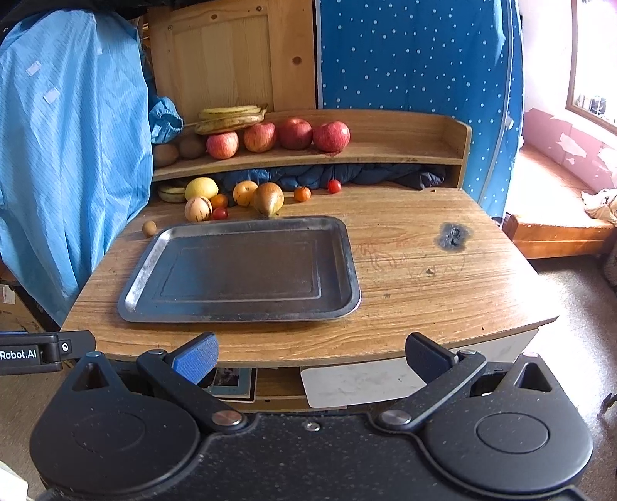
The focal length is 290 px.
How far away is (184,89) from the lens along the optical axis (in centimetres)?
49.9

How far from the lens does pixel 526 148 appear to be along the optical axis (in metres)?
2.057

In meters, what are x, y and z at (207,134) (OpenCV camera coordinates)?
(-0.205, -0.255, 0.494)

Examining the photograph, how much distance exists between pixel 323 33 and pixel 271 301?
51.7cm

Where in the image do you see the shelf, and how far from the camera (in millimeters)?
(385, 153), 519 millimeters

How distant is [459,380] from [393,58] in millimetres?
617

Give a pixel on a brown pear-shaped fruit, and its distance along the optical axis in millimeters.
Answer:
(268, 198), 444 millimeters

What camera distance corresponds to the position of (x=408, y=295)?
33.3 cm

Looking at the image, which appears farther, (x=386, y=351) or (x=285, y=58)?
(x=285, y=58)

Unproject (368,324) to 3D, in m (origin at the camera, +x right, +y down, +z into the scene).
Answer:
(0.061, 0.064, 0.304)

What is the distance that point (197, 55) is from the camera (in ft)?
1.480

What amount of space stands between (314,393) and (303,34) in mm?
629

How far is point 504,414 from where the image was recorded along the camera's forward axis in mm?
49

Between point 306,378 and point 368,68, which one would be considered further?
point 368,68

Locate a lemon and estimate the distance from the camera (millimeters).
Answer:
[201,188], 486 millimeters

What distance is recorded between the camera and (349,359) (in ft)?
0.912

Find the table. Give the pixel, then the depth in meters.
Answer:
(443,292), 0.332 meters

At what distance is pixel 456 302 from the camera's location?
0.317 m

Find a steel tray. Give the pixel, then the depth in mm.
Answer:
(133, 298), 328 mm

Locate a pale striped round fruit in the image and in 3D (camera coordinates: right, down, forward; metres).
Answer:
[198,209], at (-0.192, -0.094, 0.452)

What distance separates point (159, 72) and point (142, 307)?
0.508m

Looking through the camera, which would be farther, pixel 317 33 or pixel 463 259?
pixel 317 33

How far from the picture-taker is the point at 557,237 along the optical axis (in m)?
1.132
